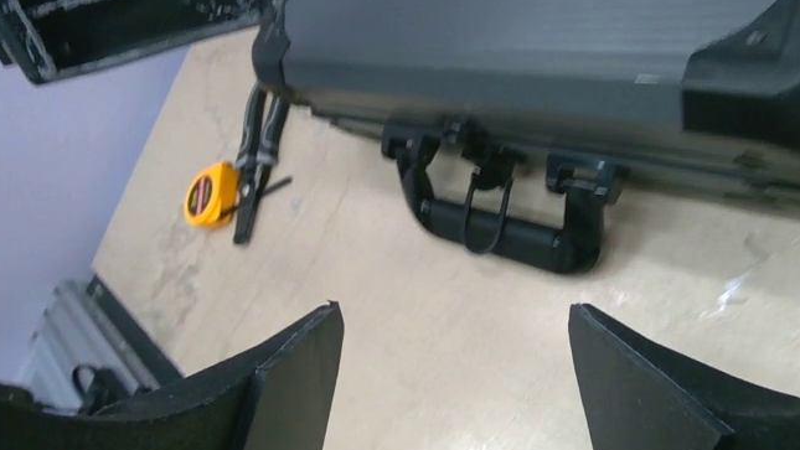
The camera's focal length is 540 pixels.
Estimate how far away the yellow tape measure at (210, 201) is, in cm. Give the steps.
Actual size ≈ 5.9 cm
Endpoints: (207, 226), (215, 164)
Apparent size = √((215 − 207)² + (226 − 164)²) = 63 px
Depth = focal length × actual size ÷ apparent size = 540 × 5.9 ÷ 63 = 50.6 cm
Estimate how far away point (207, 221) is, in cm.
49.4
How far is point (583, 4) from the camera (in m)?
0.220
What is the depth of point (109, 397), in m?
0.513
